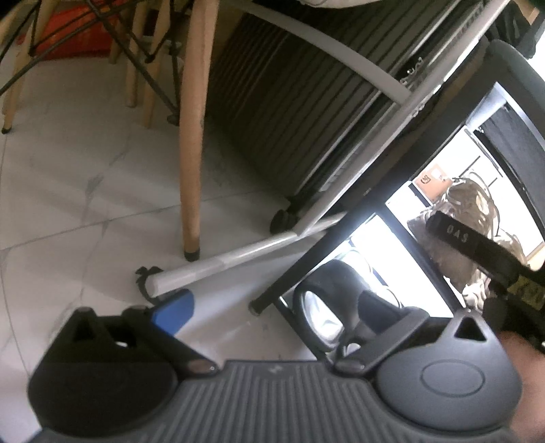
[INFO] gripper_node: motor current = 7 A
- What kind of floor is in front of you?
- A pale tiled floor.
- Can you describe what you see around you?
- I see a light-coloured floor with slim wooden furniture legs on the left and a metal rack on the right holding shoes and other items. The view is tilted, and black gripper parts fill the bottom edge.
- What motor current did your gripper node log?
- The gripper node logged a motor current of 7 A.
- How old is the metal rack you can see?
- I can't tell the rack's age from this photo.
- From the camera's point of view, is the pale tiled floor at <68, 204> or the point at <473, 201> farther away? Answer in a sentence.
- In this photo, of the point at <473, 201> and the pale tiled floor at <68, 204>, the more distant one is the pale tiled floor.
